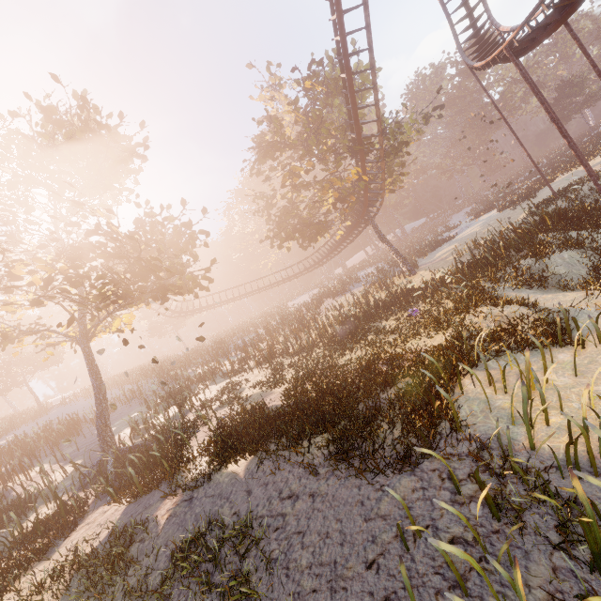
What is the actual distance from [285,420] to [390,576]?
553 cm

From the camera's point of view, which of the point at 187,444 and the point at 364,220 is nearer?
the point at 187,444

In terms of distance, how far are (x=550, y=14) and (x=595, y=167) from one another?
19345mm

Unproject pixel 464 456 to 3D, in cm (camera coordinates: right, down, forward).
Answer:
(279, 266, 511)

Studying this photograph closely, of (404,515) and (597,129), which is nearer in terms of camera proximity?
(404,515)

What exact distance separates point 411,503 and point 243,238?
185ft

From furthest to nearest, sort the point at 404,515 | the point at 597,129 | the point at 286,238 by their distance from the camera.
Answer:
the point at 597,129 → the point at 286,238 → the point at 404,515

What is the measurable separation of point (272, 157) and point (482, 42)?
16.0 metres

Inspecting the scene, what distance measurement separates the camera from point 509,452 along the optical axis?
4414 millimetres

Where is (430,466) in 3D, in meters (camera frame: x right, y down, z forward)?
(2.28, 2.90, 5.26)

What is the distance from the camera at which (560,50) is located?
57938 mm

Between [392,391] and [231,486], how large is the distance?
5.03 m

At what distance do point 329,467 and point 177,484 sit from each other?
16.1 ft

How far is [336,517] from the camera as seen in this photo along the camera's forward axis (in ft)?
16.9

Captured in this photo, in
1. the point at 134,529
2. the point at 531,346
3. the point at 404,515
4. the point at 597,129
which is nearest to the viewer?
the point at 404,515

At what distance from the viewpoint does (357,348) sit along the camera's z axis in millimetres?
14609

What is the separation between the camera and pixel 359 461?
6.29 m

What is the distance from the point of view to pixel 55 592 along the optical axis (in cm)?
671

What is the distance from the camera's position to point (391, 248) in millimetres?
27047

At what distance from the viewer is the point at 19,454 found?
61.8 ft

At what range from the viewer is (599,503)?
3.36 meters

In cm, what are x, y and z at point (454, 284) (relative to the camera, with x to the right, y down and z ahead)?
(880, -94, 1712)
